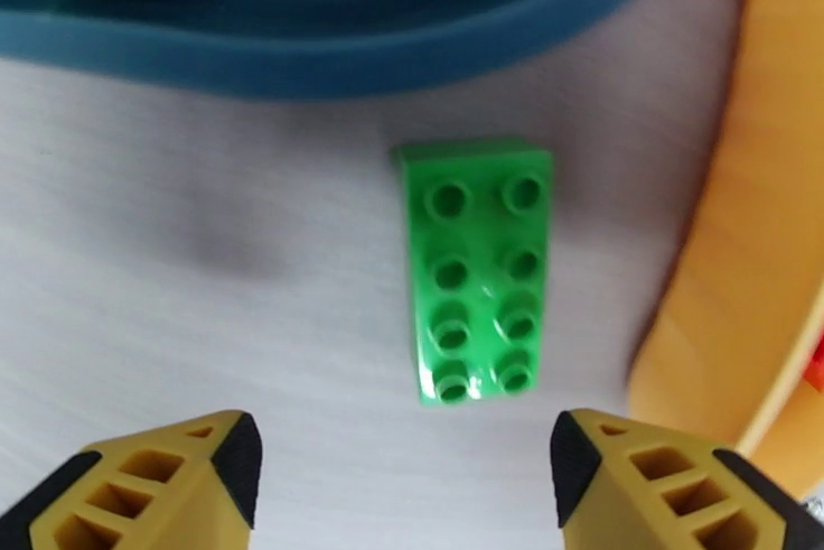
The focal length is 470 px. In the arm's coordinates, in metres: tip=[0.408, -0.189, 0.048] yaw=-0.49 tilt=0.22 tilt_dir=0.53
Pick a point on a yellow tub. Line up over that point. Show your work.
Yellow tub: at (740, 255)
Where the gripper would land: (382, 349)
Offset right in the picture ≈ 0.088 m
Offset up in the picture ≈ 0.037 m
Picture right, in the arm's axes = (cos(yaw), sin(yaw)) = (cos(-0.49), sin(-0.49)) = (0.882, -0.471)
Picture up, in the arm's axes = (-sin(yaw), cos(yaw)) = (0.471, 0.882)
Move = offset right · picture right + offset up · picture up = 0.088 · (0.882, -0.471) + 0.037 · (0.471, 0.882) = (0.095, -0.009) m
Target = tip + move = (0.408, -0.189) + (0.095, -0.009) = (0.503, -0.198) m
Distance to move = √(0.095² + (-0.009)²) = 0.095 m
Lined up before the move (within 0.02 m)? 0.095 ≥ 0.02, so no
